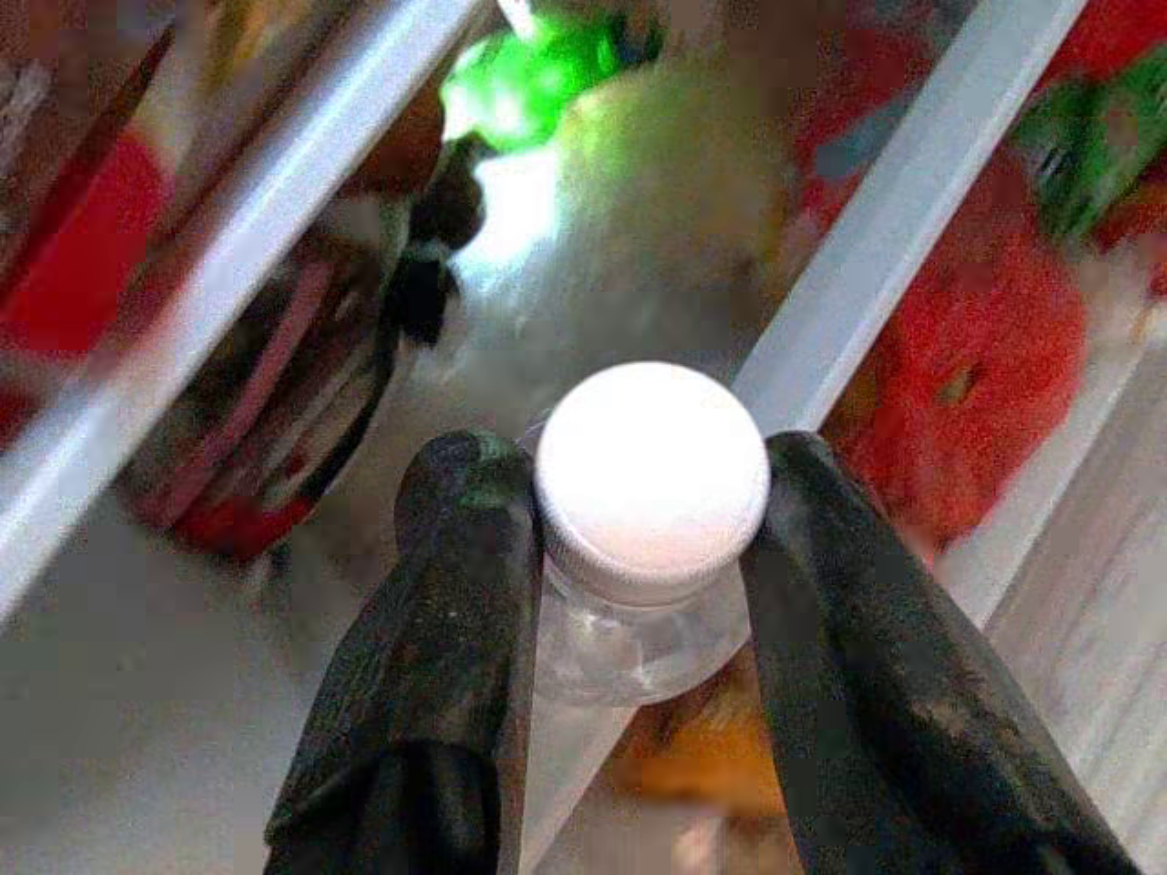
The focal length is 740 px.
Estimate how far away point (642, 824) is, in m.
0.294
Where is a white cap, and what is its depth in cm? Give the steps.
Location: (650, 460)
Edge pixels: (652, 363), (652, 604)
Apparent span = 604 - 363 = 241 px
Actual span ≈ 3.0 cm
Distance from the camera = focal length * actual span / apparent span = 740 * 3.0 / 241 = 9.2 cm
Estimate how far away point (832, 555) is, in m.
0.071
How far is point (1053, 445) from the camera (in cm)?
33.5
